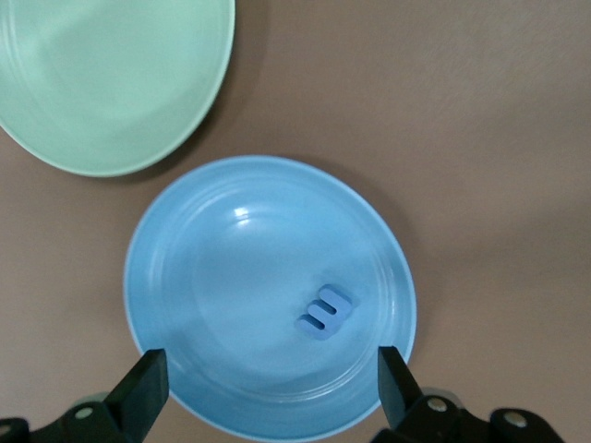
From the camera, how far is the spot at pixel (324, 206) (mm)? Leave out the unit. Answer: 227
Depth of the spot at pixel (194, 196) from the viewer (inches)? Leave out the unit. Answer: 9.3
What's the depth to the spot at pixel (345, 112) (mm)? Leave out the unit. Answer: 226
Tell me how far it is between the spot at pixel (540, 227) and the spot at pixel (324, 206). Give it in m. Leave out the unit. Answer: 0.132
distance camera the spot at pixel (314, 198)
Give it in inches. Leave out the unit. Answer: 8.9
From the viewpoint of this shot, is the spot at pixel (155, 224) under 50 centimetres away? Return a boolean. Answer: true
